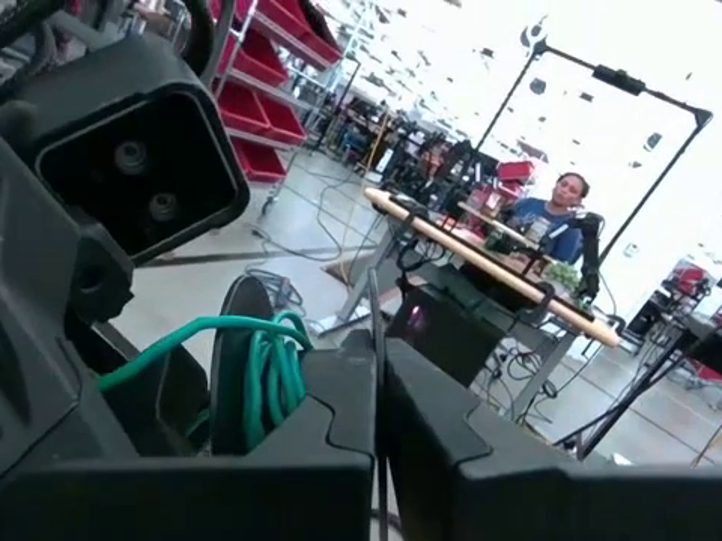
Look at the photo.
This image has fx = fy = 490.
Question: camera to point <286, 155> distance pls
Answer: 4.05 m

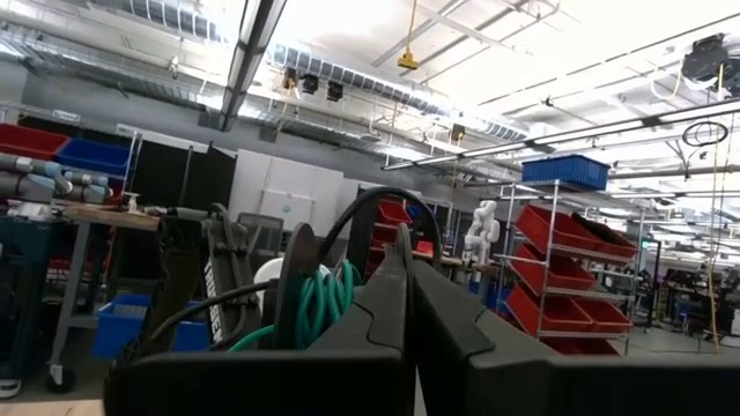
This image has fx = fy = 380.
Question: camera to point <53, 69> distance pls
Answer: 4.57 m

